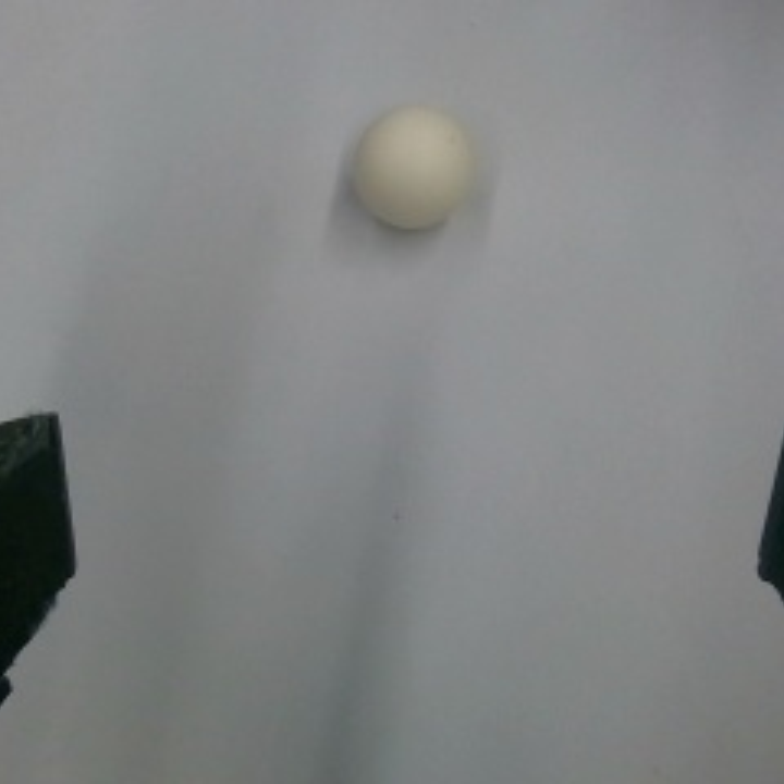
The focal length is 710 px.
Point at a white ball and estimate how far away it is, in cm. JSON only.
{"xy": [413, 171], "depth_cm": 22.5}
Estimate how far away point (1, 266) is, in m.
0.286
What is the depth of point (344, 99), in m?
0.278
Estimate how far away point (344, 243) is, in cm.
26.3
